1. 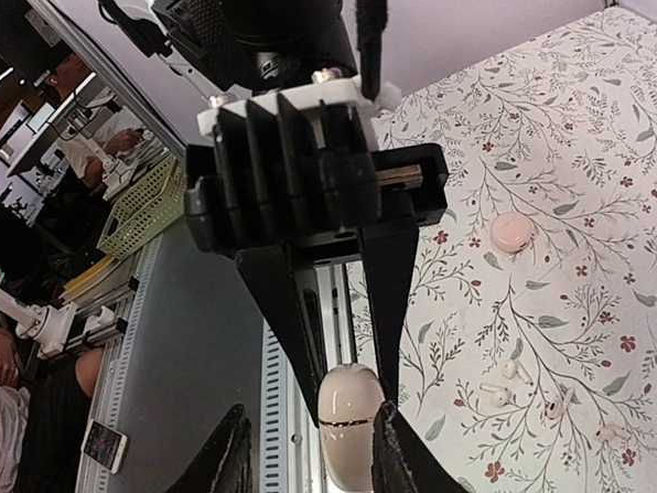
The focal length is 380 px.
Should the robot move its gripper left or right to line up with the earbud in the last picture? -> right
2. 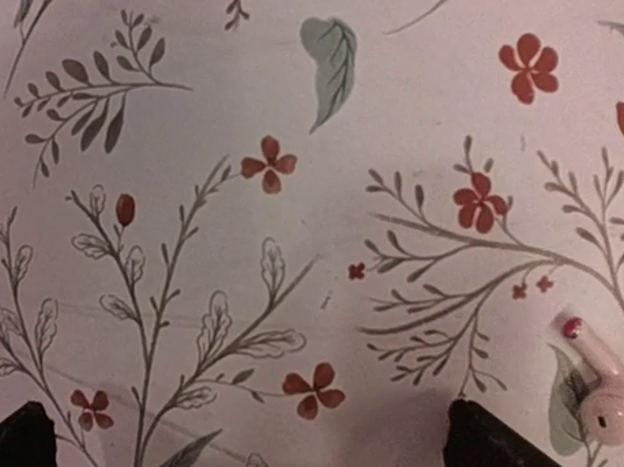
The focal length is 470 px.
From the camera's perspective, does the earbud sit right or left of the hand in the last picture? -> right
